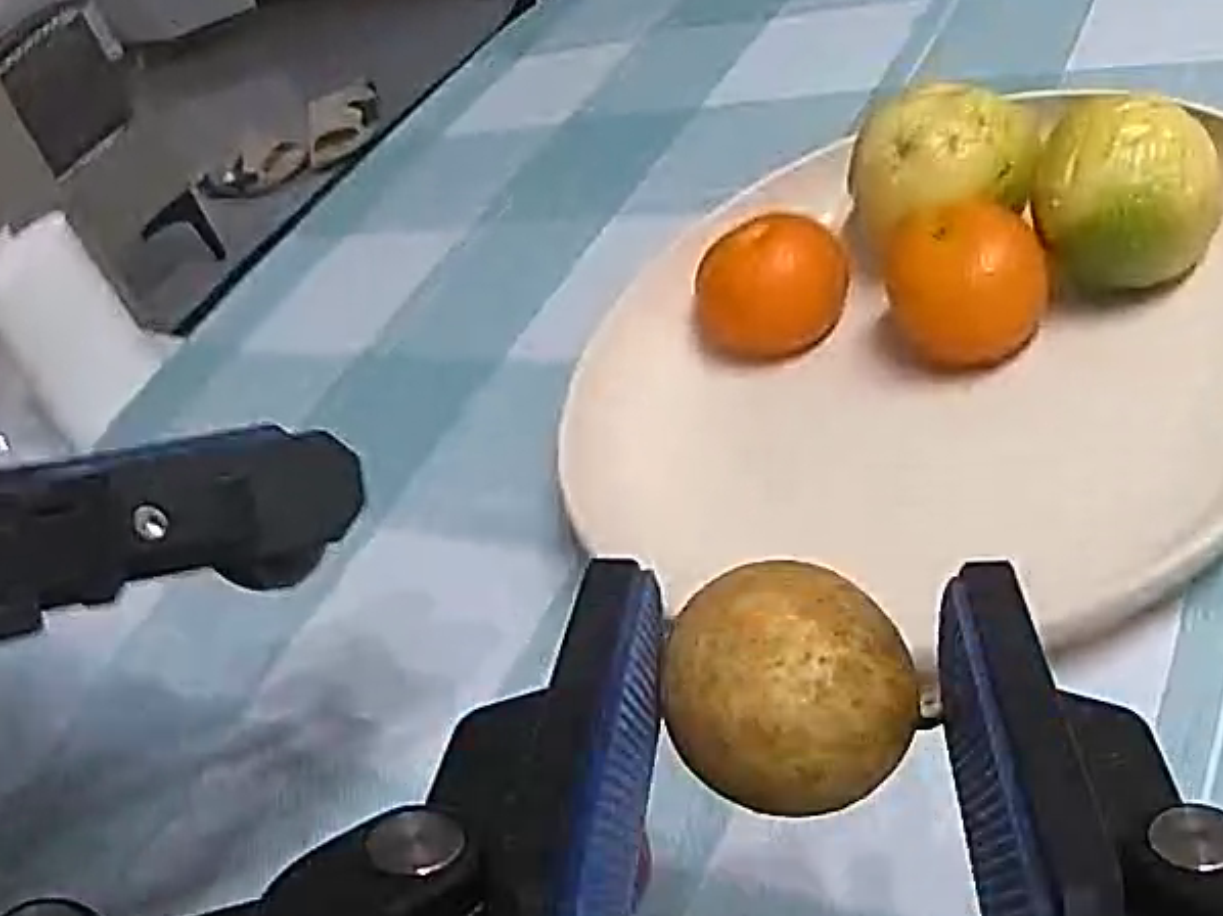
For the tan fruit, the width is 0.026 m.
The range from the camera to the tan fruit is 0.112 m.
